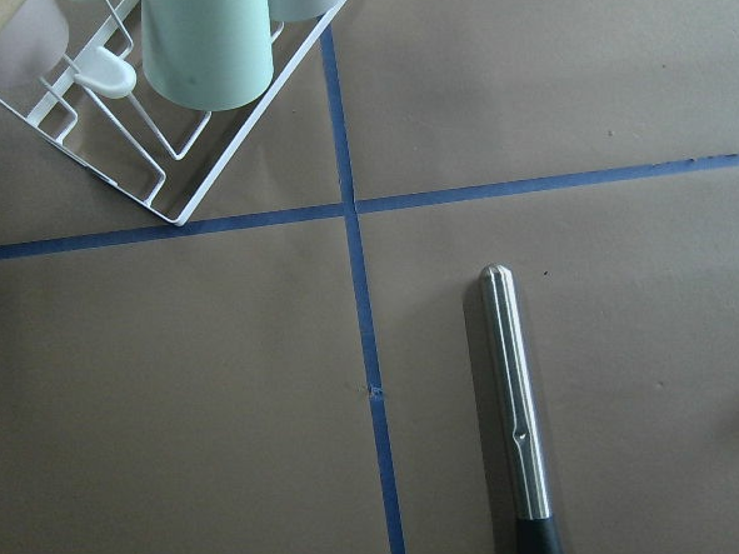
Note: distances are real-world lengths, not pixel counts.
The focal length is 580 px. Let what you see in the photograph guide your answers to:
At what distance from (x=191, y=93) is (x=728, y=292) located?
0.399 meters

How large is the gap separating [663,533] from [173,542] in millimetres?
340

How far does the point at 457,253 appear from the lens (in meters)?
0.427

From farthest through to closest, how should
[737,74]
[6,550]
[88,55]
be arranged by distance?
[737,74] → [88,55] → [6,550]

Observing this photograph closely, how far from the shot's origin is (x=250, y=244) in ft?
1.382

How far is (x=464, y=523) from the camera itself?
40.4cm

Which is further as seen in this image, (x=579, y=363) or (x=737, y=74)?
(x=737, y=74)

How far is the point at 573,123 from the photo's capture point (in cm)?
44.3

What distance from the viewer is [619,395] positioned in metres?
0.419

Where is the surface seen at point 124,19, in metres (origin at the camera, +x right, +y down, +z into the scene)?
(-0.182, -0.192, 0.432)

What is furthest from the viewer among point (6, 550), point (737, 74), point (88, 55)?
point (737, 74)

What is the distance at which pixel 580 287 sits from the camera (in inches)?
16.84

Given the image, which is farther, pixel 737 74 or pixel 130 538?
pixel 737 74

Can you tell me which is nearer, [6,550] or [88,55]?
[6,550]

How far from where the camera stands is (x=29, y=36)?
12.80 inches

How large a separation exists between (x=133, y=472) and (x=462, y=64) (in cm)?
37.9

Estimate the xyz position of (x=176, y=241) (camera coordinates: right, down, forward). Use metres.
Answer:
(-0.138, -0.025, 0.419)

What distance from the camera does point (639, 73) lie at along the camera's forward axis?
0.450 metres

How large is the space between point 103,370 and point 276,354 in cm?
12.0

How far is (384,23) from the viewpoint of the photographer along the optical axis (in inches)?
17.57

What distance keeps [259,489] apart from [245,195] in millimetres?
207

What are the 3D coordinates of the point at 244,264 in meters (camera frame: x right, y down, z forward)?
(-0.090, -0.009, 0.419)

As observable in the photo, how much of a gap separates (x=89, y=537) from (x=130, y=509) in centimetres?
3.2
